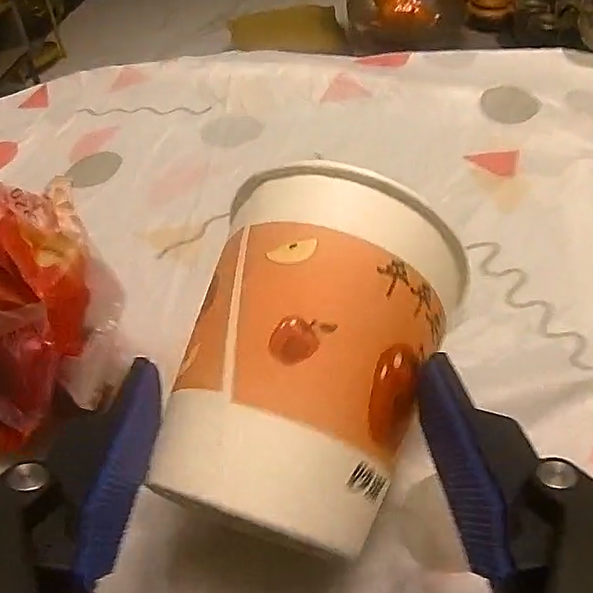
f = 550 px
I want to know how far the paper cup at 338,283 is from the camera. It's roughly 111 mm from the lens.
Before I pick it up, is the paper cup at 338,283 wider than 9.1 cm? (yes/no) No
